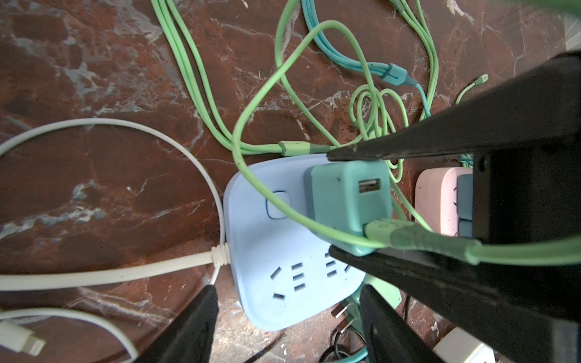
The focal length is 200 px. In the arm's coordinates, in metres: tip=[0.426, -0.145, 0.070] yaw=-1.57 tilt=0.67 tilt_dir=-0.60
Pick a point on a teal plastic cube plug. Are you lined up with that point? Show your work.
Teal plastic cube plug: pixel (342, 201)
Spot straight below the gripper: (267, 276)
Error right in the image ≈ 0.020 m
Error up in the image ≈ 0.042 m
Image right, in the arm's axes = (cos(yaw), sin(yaw)) = (cos(-1.57), sin(-1.57)) = (0.001, -1.000)
Image up, in the arm's axes = (-sin(yaw), cos(yaw)) = (1.000, 0.001)
Move = error right × image right + error up × image up = 0.020 × (0.001, -1.000) + 0.042 × (1.000, 0.001) = (0.042, -0.020) m
Target = tip + move = (0.426, -0.145) + (0.042, -0.020) = (0.468, -0.165) m
Length of the move = √(0.042² + (-0.020)²) = 0.047 m
Lined up (within 0.02 m)? 0.047 ≥ 0.02, so no
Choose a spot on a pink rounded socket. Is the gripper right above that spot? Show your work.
Pink rounded socket: pixel (437, 201)
Spot straight below the gripper: (267, 276)
Error right in the image ≈ 0.173 m
Error up in the image ≈ 0.040 m
Image right, in the arm's axes = (cos(yaw), sin(yaw)) = (cos(-1.57), sin(-1.57)) = (0.001, -1.000)
Image up, in the arm's axes = (-sin(yaw), cos(yaw)) = (1.000, 0.001)
Move = error right × image right + error up × image up = 0.173 × (0.001, -1.000) + 0.040 × (1.000, 0.001) = (0.040, -0.173) m
Target = tip + move = (0.426, -0.145) + (0.040, -0.173) = (0.466, -0.318) m
Length of the move = √(0.040² + (-0.173)²) = 0.178 m
Lined up (within 0.02 m)? 0.178 ≥ 0.02, so no
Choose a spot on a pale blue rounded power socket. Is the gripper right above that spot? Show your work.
Pale blue rounded power socket: pixel (251, 238)
Spot straight below the gripper: (267, 276)
Error right in the image ≈ -0.010 m
Error up in the image ≈ 0.022 m
Image right, in the arm's axes = (cos(yaw), sin(yaw)) = (cos(-1.57), sin(-1.57)) = (0.001, -1.000)
Image up, in the arm's axes = (-sin(yaw), cos(yaw)) = (1.000, 0.001)
Move = error right × image right + error up × image up = -0.010 × (0.001, -1.000) + 0.022 × (1.000, 0.001) = (0.022, 0.010) m
Target = tip + move = (0.426, -0.145) + (0.022, 0.010) = (0.448, -0.135) m
Length of the move = √(0.022² + 0.010²) = 0.024 m
Lined up (within 0.02 m)? 0.024 ≥ 0.02, so no
